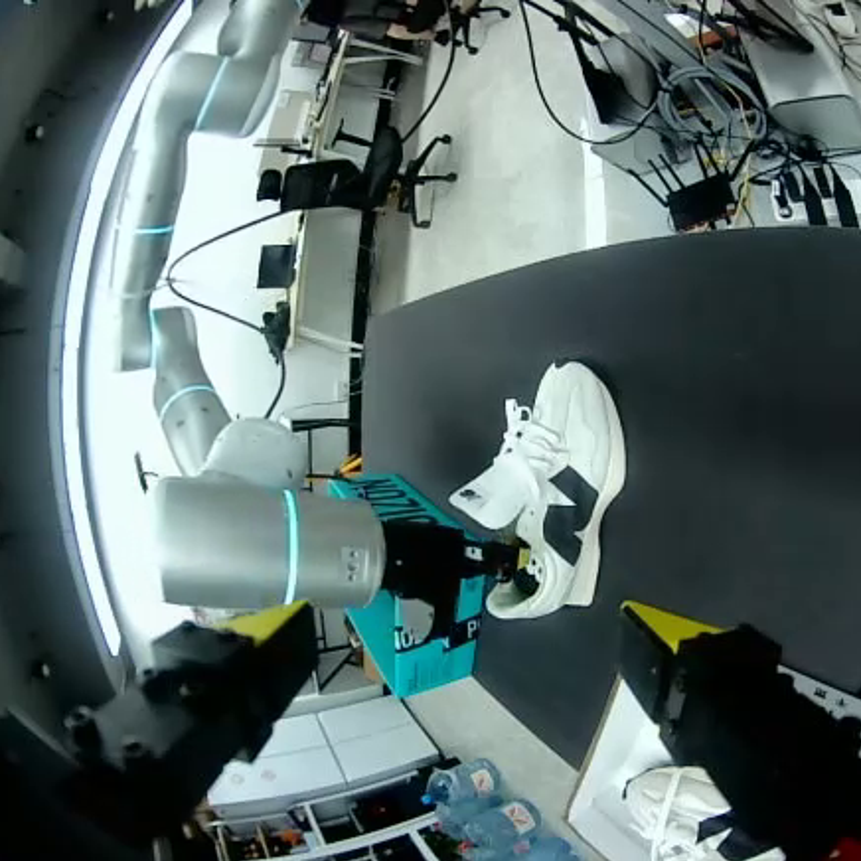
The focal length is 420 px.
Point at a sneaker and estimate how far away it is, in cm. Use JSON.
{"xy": [557, 472], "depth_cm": 41.5}
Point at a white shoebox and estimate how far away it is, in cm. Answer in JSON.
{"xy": [628, 749], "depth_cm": 38.3}
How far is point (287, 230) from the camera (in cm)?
270.9
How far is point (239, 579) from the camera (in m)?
0.251
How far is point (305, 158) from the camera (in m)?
2.465
